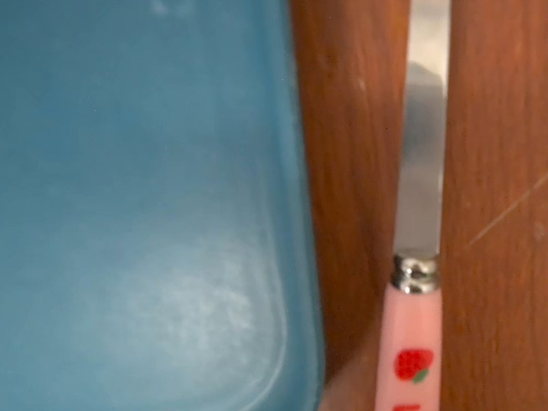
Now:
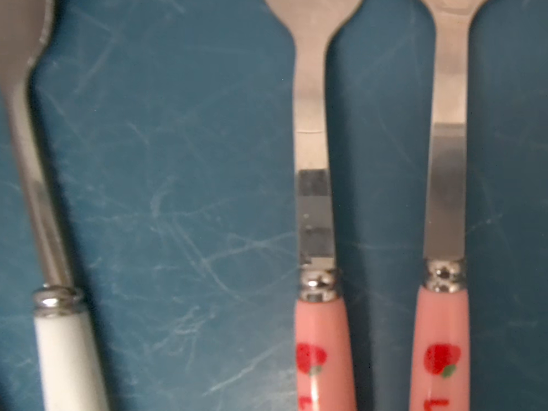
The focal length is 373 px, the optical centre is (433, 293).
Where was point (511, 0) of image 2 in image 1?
moved
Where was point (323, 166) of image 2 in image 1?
moved
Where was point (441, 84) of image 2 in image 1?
moved
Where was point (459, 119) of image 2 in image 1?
moved
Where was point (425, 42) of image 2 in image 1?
moved
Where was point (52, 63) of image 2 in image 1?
out of view
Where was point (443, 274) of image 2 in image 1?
moved
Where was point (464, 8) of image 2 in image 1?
out of view
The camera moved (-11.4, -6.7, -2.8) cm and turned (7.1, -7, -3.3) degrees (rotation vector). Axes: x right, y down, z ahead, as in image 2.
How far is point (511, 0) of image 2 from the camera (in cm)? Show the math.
Match in image 1: it moved, so can't triangulate
Depth by eye ≈ 6.9 cm
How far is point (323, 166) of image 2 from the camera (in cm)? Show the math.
Match in image 1: it moved, so can't triangulate
Depth by eye ≈ 7.7 cm
